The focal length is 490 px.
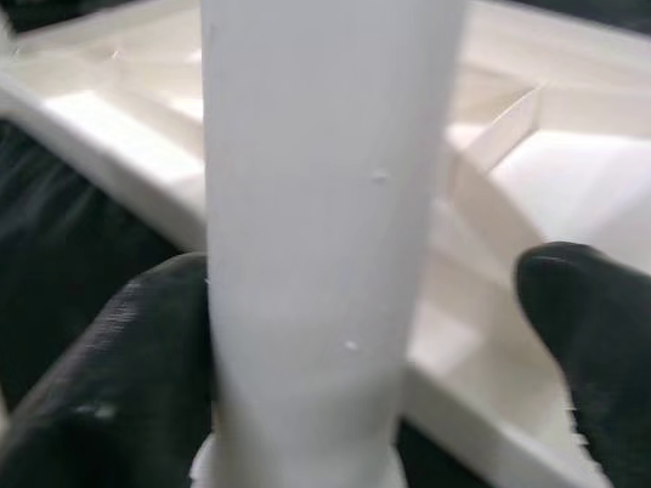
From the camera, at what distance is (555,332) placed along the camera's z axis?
0.085m

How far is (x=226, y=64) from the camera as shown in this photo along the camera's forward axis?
0.060 metres

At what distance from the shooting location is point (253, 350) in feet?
0.231

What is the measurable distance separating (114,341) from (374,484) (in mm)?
50

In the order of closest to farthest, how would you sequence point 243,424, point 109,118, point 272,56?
point 272,56, point 243,424, point 109,118

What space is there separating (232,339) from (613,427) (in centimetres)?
5.5

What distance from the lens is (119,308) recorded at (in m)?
0.067

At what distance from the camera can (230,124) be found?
0.062 m

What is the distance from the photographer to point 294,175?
0.197 ft

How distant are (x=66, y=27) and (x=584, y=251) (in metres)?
0.356

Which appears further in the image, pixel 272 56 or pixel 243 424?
pixel 243 424

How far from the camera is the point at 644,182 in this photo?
218mm

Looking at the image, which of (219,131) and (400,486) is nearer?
(219,131)

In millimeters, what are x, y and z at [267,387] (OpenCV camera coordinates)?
(-8, 21, 72)

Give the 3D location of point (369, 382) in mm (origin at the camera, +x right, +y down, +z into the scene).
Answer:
(7, 21, 74)

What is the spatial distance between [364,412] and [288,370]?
15 mm

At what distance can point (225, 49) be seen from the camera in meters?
0.059

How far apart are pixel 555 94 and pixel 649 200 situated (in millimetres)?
77

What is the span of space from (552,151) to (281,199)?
0.702 feet

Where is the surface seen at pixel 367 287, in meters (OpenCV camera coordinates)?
(0.006, 0.006, 0.067)

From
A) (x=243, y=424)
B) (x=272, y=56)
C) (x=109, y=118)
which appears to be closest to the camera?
(x=272, y=56)

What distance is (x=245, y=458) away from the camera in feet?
0.260

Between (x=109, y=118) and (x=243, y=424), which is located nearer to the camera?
(x=243, y=424)
